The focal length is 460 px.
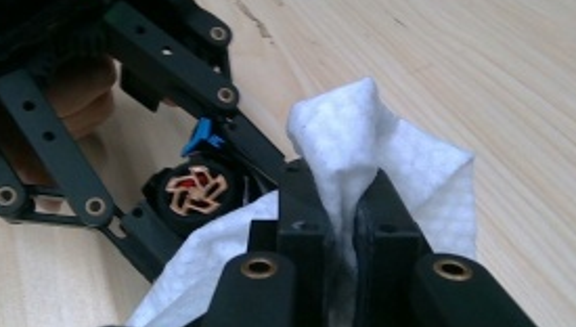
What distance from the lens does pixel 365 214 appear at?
0.260ft

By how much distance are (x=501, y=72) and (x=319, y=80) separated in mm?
103

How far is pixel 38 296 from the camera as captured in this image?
0.173 meters

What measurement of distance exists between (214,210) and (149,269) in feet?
0.086

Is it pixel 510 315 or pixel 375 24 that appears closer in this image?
pixel 510 315

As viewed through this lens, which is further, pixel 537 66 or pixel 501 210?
pixel 537 66

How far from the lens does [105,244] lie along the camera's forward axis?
0.616 ft

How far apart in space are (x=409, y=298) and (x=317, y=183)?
30mm

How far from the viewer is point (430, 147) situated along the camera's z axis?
0.336 ft

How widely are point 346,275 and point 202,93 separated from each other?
0.268 feet

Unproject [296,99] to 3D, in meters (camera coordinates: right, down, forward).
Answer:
(0.004, -0.034, 0.244)

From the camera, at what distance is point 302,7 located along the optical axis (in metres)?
0.302

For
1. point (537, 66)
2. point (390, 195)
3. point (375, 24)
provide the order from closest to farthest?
point (390, 195), point (537, 66), point (375, 24)

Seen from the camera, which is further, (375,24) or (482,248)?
(375,24)

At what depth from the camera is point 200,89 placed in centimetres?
14.5

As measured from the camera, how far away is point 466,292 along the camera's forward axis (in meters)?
0.062

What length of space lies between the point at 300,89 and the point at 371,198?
172 mm

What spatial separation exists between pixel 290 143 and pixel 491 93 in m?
0.114

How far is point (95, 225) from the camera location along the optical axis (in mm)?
125

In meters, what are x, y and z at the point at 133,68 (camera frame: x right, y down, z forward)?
(-0.053, -0.032, 0.153)

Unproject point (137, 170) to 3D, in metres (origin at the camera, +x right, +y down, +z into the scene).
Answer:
(-0.071, 0.003, 0.213)

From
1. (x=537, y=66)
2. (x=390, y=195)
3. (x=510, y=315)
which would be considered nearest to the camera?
(x=510, y=315)

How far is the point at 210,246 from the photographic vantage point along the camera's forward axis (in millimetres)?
99
